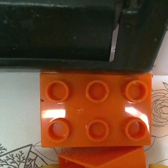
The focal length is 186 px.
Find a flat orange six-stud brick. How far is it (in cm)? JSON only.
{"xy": [96, 114], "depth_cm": 7.8}
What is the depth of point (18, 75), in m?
0.095
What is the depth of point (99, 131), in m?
0.079
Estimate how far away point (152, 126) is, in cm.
10.1
